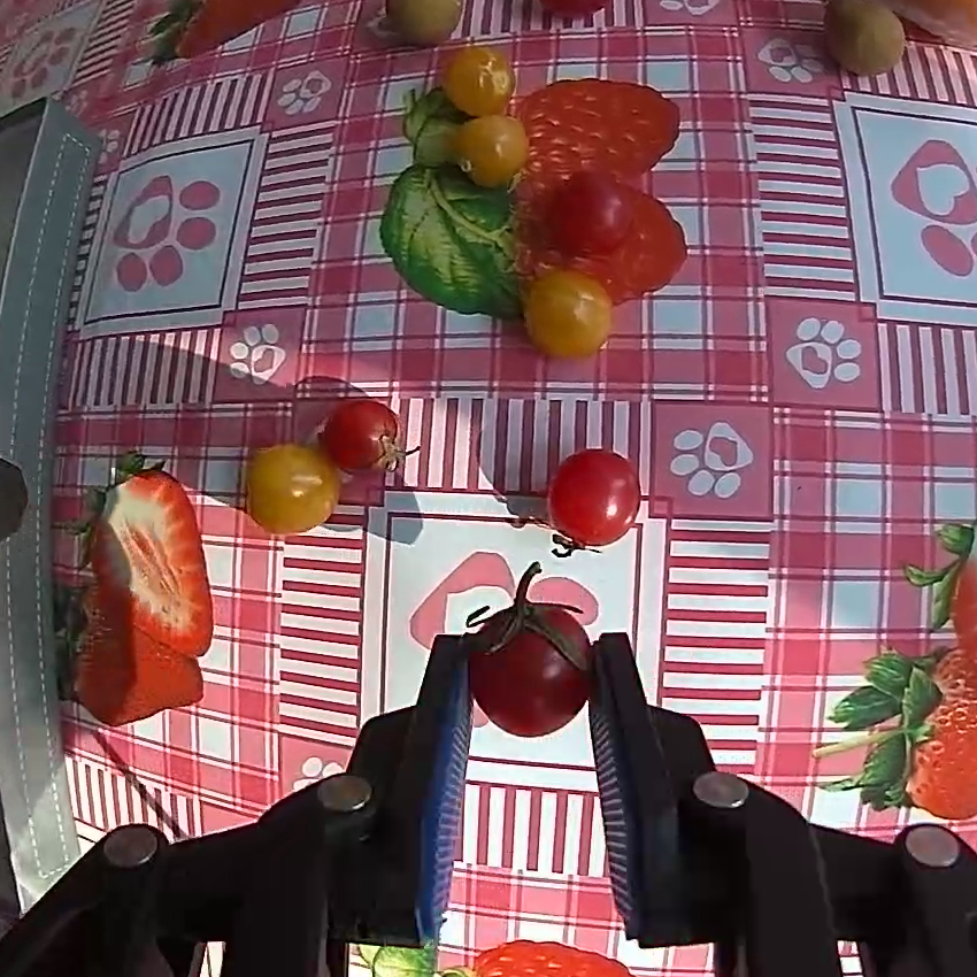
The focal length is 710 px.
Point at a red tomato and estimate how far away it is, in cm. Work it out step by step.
Location: (591, 501)
Edges: (594, 449), (594, 546)
Size in pixels = 546 - 449 = 97 px
Physical size: about 2.2 cm
Depth = focal length * physical size / size in pixels = 710 * 2.2 / 97 = 16.1 cm
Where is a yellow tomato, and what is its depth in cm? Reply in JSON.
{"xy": [476, 76], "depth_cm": 17.6}
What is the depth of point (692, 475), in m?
0.17
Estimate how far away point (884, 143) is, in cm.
17.0
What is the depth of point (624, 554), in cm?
17.2
